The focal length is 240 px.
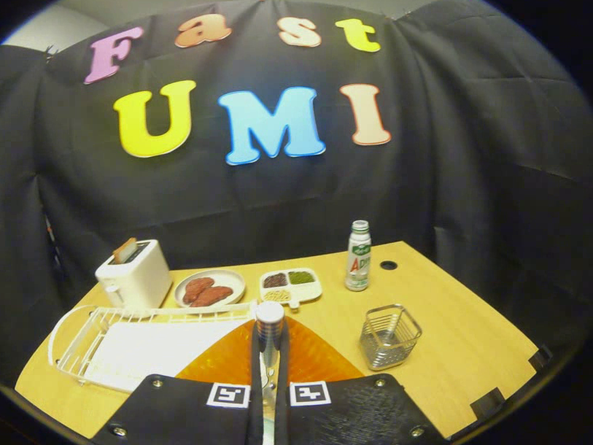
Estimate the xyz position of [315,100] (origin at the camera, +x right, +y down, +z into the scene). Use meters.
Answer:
(0.080, -0.514, 0.772)

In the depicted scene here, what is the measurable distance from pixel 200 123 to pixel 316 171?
1.464ft

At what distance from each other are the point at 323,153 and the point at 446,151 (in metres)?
0.549

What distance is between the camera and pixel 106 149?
61.4 centimetres

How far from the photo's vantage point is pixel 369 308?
0.483 m

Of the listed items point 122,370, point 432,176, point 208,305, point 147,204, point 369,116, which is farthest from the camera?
point 432,176

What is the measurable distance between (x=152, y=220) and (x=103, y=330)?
46.6 centimetres

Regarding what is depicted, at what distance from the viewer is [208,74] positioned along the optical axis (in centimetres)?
65.7

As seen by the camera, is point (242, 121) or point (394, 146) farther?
point (394, 146)

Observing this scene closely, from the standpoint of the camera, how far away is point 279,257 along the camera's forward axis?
2.837 ft

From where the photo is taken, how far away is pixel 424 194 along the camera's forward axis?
0.956 metres

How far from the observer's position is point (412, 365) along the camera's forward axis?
295 millimetres

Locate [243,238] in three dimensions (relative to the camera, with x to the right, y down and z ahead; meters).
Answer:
(-0.184, 0.063, 0.815)

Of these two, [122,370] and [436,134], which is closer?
[122,370]

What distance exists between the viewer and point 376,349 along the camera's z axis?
0.298 m

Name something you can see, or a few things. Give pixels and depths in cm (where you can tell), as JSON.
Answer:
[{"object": "white toaster", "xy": [134, 275], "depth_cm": 42.7}, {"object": "white wire dish rack", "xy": [92, 342]}, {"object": "wooden table", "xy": [457, 342], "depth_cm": 31.1}, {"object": "divided tray", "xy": [291, 285], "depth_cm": 57.6}, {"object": "emptied wire mesh basket", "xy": [389, 335]}, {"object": "amber translucent plate", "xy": [311, 360], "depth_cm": 9.1}]

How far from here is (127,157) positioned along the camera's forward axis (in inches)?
25.47

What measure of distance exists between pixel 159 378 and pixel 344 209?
0.868 meters
